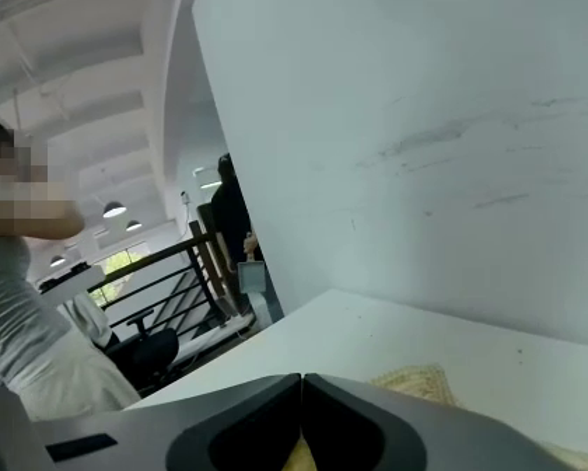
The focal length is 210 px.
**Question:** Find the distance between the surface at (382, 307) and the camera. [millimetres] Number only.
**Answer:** 424

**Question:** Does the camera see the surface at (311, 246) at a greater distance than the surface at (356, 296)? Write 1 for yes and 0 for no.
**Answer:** 1

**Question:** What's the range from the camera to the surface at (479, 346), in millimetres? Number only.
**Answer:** 227

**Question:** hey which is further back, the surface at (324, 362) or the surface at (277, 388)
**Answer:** surface at (324, 362)

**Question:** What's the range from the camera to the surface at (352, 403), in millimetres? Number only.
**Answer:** 67

